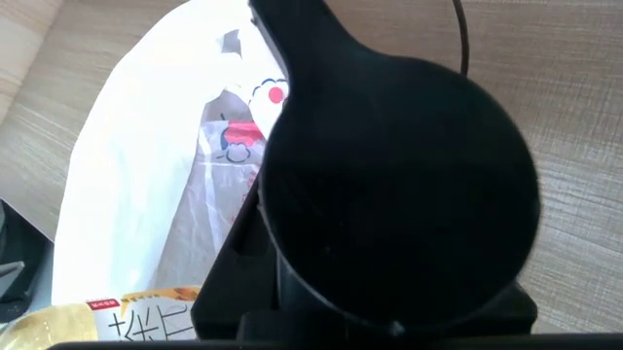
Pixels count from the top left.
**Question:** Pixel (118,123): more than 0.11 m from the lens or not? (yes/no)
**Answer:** yes

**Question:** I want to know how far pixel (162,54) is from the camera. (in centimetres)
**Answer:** 26 cm

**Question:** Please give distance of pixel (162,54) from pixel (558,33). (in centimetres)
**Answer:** 30 cm

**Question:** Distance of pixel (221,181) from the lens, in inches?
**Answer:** 12 in

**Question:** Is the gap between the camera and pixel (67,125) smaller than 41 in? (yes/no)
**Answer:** yes

